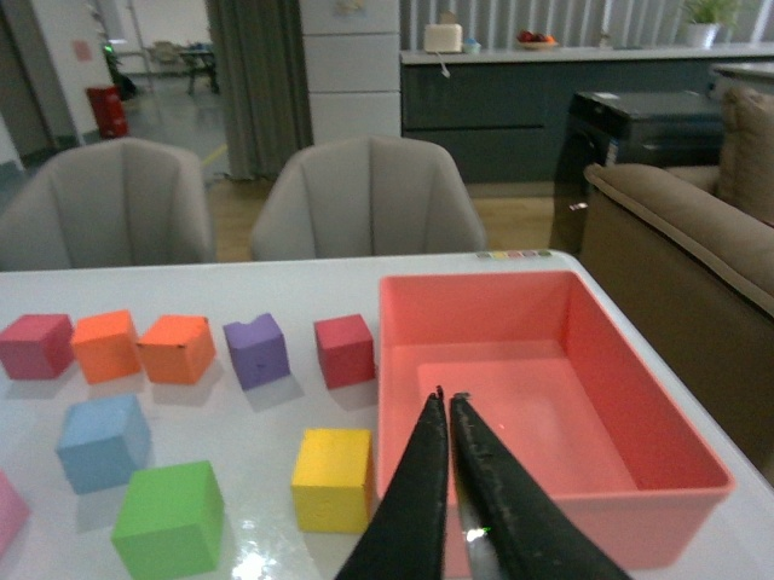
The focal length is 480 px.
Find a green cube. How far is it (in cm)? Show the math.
Position in the image: (167, 531)
Edge pixels: (114, 530), (223, 514)
Apparent span = sqrt((223 - 114)^2 + (530 - 514)^2) = 110 px
Actual span ≈ 8.7 cm
Distance from the camera = focal length * actual span / apparent span = 480 * 8.7 / 110 = 38.0 cm
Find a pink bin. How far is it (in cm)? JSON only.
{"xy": [525, 341], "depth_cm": 64.2}
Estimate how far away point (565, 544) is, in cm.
6.2
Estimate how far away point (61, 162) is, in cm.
103.3
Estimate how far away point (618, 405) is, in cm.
47.9
